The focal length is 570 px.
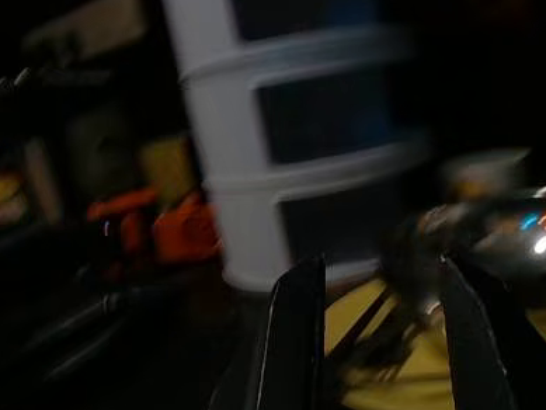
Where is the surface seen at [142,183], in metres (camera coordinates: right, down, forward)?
(-0.186, -0.033, 0.844)

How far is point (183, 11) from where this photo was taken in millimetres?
511

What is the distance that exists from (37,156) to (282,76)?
0.42 m

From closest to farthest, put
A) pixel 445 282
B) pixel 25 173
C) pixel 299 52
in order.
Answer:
pixel 445 282 < pixel 299 52 < pixel 25 173

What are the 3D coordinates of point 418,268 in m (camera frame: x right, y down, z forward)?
(0.084, 0.036, 0.320)

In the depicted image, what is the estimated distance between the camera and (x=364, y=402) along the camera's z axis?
0.962 feet

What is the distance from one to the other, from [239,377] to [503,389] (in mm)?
34

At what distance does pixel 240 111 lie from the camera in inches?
19.45

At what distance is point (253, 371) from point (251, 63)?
0.43 metres

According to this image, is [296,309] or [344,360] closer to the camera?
[296,309]

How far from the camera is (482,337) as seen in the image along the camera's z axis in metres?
0.08

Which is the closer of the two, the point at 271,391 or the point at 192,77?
the point at 271,391

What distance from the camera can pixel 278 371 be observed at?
0.07m

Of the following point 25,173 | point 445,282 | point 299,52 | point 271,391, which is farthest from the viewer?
point 25,173

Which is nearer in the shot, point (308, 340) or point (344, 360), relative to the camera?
point (308, 340)

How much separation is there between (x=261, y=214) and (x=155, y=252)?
0.956ft

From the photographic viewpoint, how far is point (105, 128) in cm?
80.6

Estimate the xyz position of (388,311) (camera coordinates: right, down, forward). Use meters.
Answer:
(0.080, 0.073, 0.390)

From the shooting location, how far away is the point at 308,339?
7.9cm

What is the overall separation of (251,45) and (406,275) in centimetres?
25.4

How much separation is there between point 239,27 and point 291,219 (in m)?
0.17

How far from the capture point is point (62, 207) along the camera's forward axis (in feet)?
2.56

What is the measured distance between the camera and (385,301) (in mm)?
401
